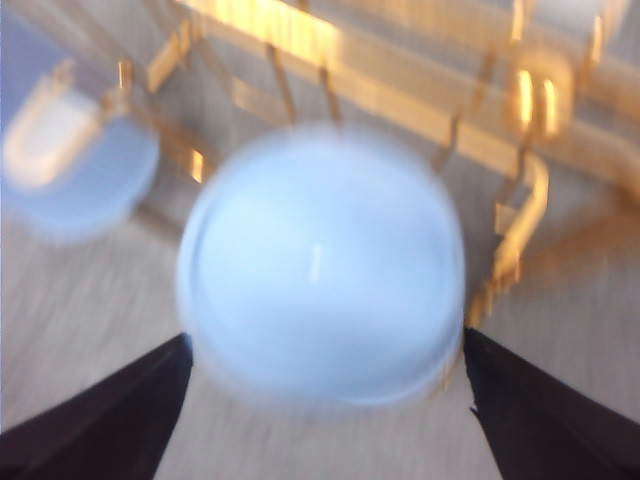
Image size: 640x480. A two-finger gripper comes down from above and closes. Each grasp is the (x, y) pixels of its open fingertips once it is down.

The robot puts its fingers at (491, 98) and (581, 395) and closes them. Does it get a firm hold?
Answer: No

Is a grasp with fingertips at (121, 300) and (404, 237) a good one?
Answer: No

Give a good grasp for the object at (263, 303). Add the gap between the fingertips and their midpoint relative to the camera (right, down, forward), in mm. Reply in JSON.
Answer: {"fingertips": [[234, 391], [435, 155]], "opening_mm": 88, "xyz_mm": [2, 9, 129]}

